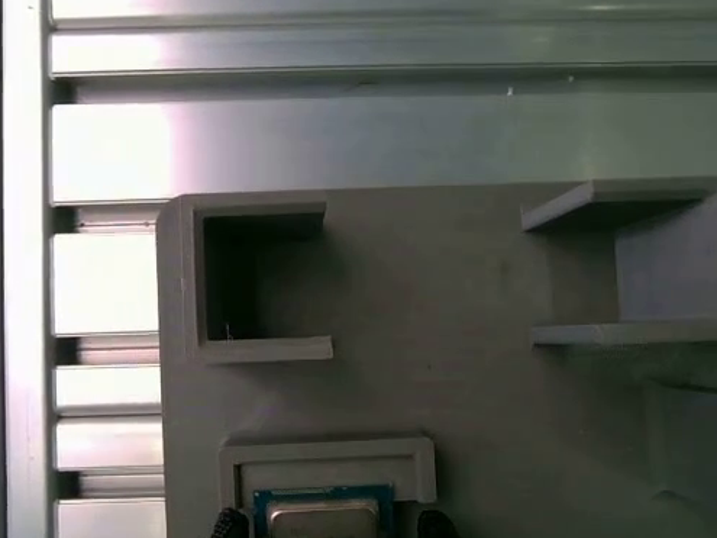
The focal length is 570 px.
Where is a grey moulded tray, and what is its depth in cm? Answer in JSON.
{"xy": [649, 244], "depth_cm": 15.2}
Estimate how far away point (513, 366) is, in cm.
16.7
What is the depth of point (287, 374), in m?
0.166
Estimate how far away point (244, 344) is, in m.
0.129
